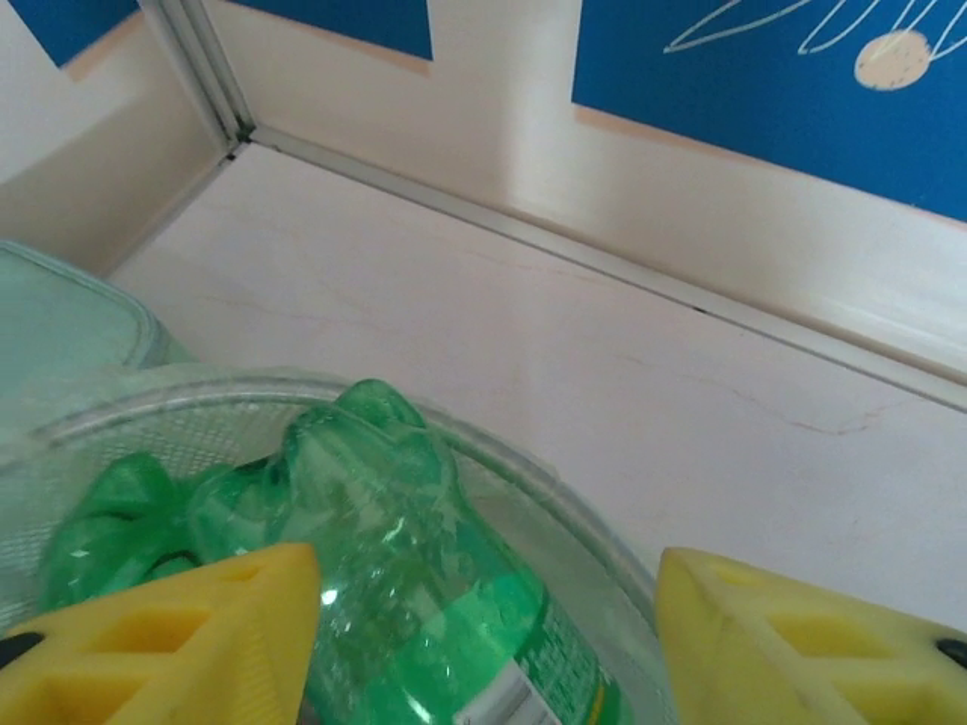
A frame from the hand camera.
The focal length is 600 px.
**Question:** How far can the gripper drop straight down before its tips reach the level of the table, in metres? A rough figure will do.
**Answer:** About 0.33 m

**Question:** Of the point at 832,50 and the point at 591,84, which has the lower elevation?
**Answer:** The point at 591,84

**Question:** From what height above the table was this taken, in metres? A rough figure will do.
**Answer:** About 0.43 m

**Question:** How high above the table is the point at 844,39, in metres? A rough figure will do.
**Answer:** About 0.23 m

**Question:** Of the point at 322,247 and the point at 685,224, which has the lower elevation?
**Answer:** The point at 322,247

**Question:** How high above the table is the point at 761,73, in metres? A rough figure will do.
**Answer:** About 0.19 m

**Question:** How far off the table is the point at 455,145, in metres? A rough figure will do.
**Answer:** About 0.05 m

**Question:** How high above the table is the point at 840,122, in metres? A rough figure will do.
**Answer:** About 0.18 m

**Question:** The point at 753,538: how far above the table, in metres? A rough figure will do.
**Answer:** About 0.00 m

